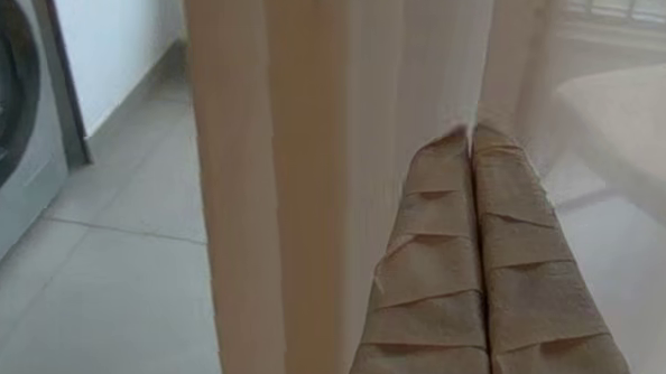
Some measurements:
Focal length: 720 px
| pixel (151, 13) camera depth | 2.14 m. |
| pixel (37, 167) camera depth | 1.73 m. |
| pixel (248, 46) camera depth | 0.36 m. |
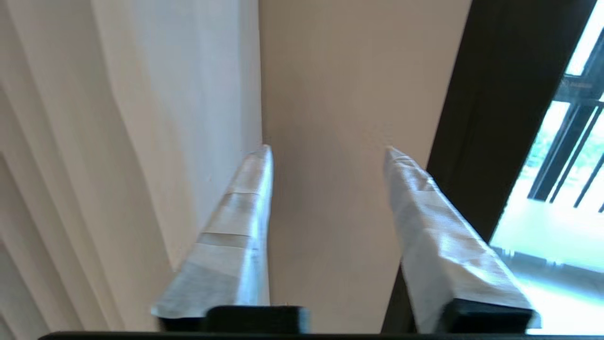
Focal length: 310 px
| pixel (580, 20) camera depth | 0.27 m. |
